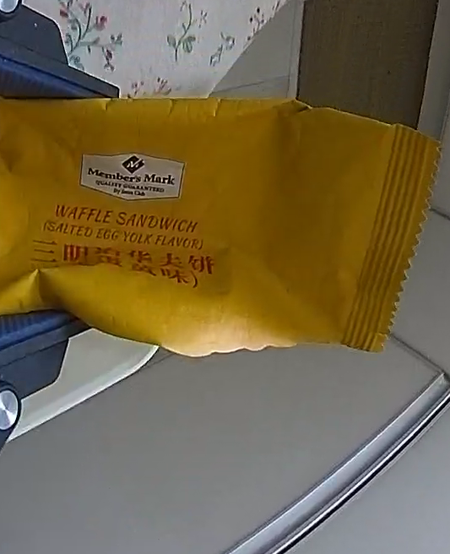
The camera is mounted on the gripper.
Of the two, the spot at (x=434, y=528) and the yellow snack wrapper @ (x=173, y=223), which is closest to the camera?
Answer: The yellow snack wrapper @ (x=173, y=223).
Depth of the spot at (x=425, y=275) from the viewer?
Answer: 35.1 inches.
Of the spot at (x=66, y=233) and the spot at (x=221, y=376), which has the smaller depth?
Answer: The spot at (x=66, y=233).
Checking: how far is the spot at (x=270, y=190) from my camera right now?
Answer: 3.9 inches.
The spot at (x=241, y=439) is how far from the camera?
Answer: 24.9 inches.
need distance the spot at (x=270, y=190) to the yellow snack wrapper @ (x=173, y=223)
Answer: 0.8 inches.
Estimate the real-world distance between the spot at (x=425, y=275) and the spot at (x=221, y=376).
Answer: 16.8 inches.
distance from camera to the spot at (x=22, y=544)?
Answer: 19.6 inches.
